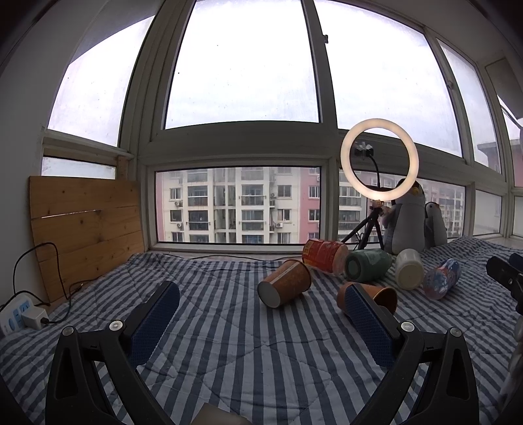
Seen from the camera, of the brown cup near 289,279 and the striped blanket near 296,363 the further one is the brown cup.
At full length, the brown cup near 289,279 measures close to 10.4 cm.
